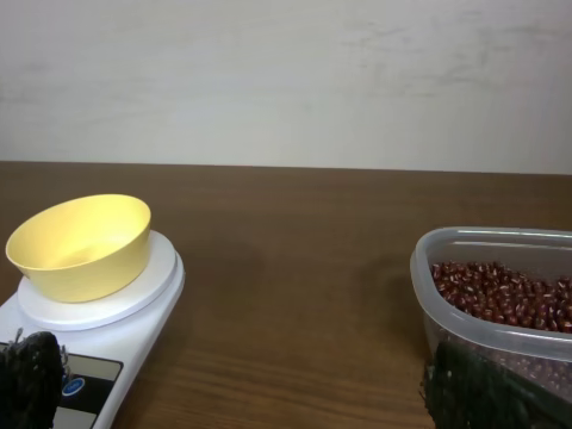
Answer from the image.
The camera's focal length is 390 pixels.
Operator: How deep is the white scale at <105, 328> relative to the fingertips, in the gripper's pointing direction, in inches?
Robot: 6.8
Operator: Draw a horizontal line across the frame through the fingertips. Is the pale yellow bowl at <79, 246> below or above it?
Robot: above
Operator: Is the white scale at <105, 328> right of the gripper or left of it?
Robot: left
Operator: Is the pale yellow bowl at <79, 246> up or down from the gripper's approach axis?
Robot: down
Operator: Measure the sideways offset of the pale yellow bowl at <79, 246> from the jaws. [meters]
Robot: 0.170 left
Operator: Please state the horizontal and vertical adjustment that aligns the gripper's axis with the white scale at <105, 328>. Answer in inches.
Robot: 4.6 left and 5.6 down
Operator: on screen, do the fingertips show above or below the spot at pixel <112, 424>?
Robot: above
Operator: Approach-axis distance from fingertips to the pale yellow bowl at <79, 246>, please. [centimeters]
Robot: 26.2
